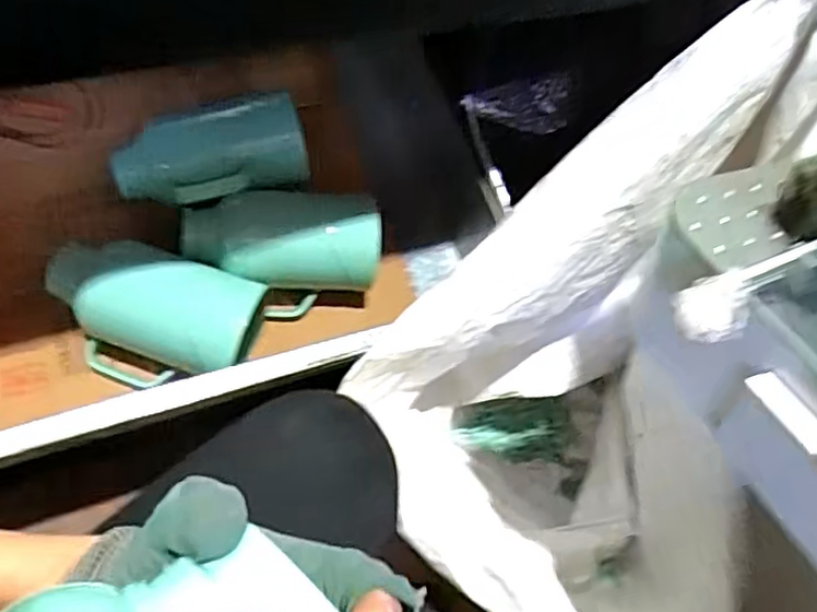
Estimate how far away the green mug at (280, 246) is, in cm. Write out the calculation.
Edges: (180, 233), (380, 246)
Real size ≈ 27.2 cm
Size in the image = √((380 − 180)² + (246 − 233)²) = 200 px
Focal length ≈ 720 px
Depth = focal length × real size ÷ size in the image = 720 × 27.2 ÷ 200 = 97.9 cm
